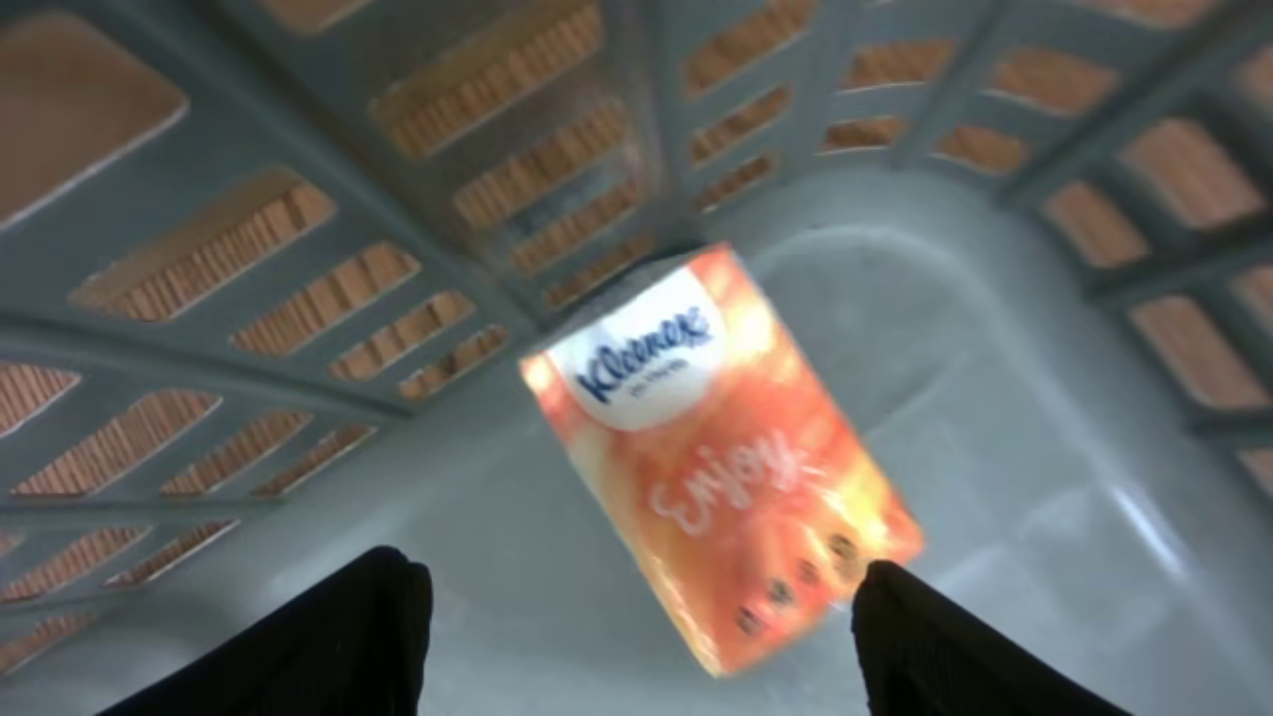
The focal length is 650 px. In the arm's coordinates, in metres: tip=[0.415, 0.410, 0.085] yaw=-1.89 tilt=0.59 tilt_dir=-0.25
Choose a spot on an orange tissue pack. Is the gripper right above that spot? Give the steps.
Orange tissue pack: pixel (727, 468)
Spot straight below the gripper: (641, 555)
Error right in the image ≈ 0.016 m
Error up in the image ≈ 0.017 m
Image right, in the arm's axes = (cos(yaw), sin(yaw)) = (cos(-1.89), sin(-1.89)) = (-0.314, -0.949)
Image up, in the arm's axes = (-sin(yaw), cos(yaw)) = (0.949, -0.314)
Move = error right × image right + error up × image up = 0.016 × (-0.314, -0.949) + 0.017 × (0.949, -0.314) = (0.011, -0.021) m
Goal = tip + move = (0.415, 0.410) + (0.011, -0.021) = (0.426, 0.389) m
Distance to move = √(0.011² + (-0.021)²) = 0.024 m
Lined up (within 0.02 m)? 0.024 ≥ 0.02, so no
